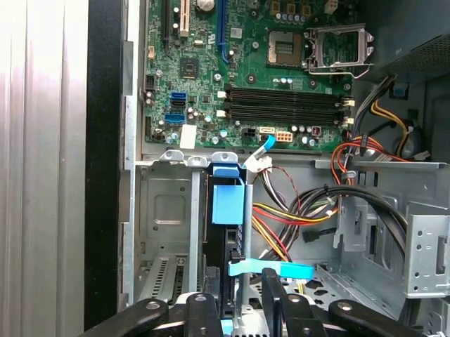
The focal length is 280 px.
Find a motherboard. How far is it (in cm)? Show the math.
Location: (241, 71)
Edges: (145, 75), (353, 75)
Size in pixels = 353 − 145 = 208 px
Actual size ≈ 24.5 cm
Distance from the camera = focal length × actual size ÷ size in pixels = 280 × 24.5 ÷ 208 = 33.0 cm
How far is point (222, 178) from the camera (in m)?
0.184
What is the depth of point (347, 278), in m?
0.329
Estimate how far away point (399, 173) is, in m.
0.255
